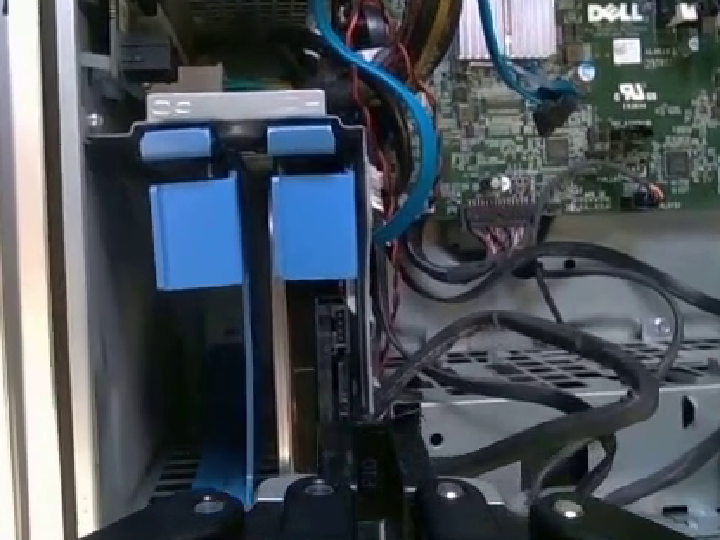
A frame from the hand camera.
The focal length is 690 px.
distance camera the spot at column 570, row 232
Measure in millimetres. 331 millimetres
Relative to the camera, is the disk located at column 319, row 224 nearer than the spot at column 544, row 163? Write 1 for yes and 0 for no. 1
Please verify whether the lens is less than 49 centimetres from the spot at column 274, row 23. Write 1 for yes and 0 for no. 1
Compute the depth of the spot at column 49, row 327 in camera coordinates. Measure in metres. 0.308 metres
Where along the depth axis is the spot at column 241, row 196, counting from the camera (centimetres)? 17.2 centimetres
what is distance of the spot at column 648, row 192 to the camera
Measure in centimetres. 31.0 centimetres
